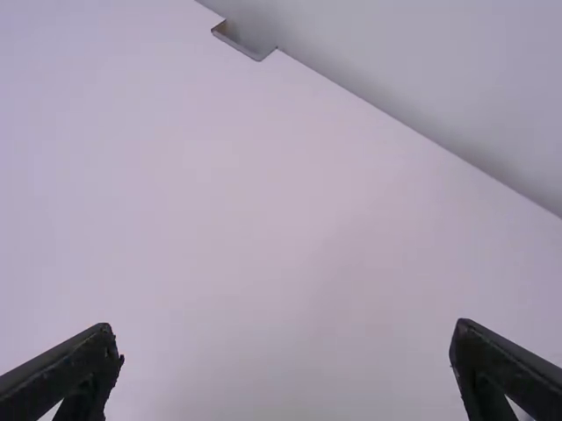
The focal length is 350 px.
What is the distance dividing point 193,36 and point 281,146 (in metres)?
0.16

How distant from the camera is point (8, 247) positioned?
221 mm

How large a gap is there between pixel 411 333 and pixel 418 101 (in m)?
0.22

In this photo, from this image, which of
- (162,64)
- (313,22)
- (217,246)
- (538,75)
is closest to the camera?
(217,246)

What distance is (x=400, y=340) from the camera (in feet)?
0.78

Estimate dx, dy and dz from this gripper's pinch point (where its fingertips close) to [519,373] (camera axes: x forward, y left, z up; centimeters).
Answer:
(-2.7, -4.7, 0.3)

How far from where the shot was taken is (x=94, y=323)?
0.686 ft

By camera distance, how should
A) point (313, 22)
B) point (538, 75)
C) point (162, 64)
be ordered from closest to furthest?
1. point (538, 75)
2. point (162, 64)
3. point (313, 22)

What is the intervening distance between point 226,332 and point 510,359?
0.18 meters

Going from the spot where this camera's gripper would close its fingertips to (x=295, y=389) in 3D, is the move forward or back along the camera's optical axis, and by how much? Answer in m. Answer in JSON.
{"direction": "forward", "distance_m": 0.116}

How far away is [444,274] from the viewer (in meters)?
0.27

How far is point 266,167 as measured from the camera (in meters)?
0.28

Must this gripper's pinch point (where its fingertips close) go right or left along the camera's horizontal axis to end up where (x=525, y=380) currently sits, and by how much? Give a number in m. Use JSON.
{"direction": "right", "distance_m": 0.047}

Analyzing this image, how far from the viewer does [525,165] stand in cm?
32.3

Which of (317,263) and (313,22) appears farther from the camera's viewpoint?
(313,22)

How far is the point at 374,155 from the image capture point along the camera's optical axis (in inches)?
12.24

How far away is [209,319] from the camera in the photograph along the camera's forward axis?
0.727 feet

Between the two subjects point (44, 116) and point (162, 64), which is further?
point (162, 64)

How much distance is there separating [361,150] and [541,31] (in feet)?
0.50

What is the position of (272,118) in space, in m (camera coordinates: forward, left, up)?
(0.311, 0.009, 0.086)

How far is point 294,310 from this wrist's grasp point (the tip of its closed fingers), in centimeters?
14.2

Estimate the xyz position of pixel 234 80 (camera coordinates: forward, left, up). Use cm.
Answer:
(32.5, 4.6, 12.7)

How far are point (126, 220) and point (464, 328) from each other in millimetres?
222

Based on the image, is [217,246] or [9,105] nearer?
[217,246]

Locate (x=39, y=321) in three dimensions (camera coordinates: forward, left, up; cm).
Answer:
(20.4, 14.6, -6.4)

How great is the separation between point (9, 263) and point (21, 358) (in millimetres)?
61

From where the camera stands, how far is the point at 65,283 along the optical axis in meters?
0.22
